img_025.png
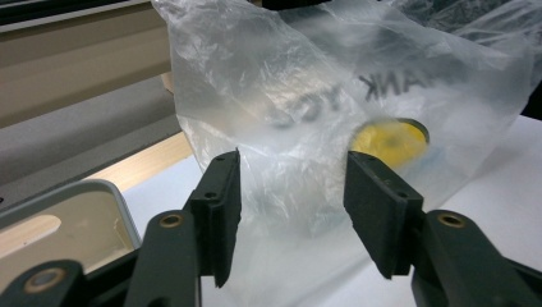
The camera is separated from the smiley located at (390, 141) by 27 cm.
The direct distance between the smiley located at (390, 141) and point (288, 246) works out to 14 cm.
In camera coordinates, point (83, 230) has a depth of 26 cm.
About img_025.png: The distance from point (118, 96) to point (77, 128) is 43 cm.
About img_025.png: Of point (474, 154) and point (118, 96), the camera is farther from point (118, 96).
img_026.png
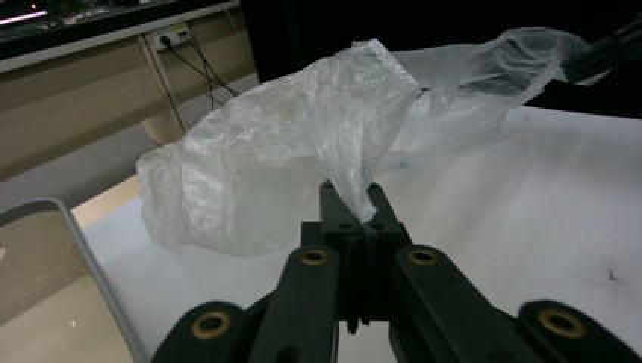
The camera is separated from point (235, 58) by 176 cm.
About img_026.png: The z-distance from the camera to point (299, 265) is 7 cm.
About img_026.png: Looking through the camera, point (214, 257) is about 31 cm away.
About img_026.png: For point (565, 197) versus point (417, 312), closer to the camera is point (417, 312).
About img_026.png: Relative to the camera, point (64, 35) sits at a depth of 101 cm.
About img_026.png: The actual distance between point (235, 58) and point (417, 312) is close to 189 cm.
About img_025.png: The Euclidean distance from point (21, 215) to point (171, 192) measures 15 cm.
